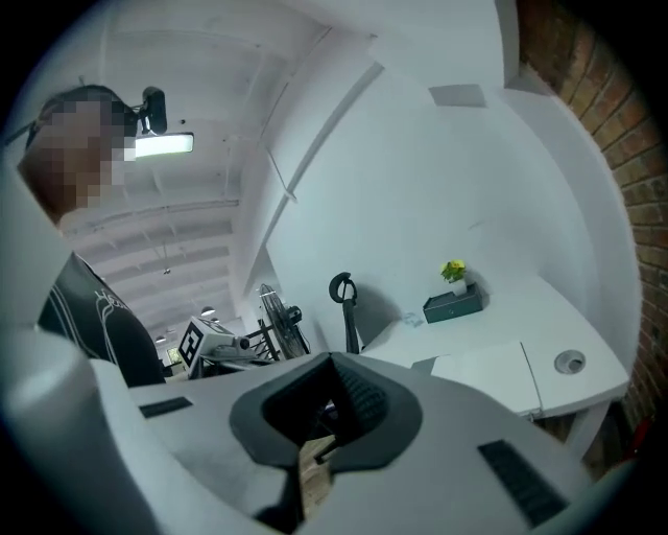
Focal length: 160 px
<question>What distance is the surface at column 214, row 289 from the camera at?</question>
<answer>3.86 m.</answer>
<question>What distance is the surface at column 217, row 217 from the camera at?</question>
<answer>2.65 m.</answer>
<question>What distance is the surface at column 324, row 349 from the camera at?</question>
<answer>1.49 m.</answer>
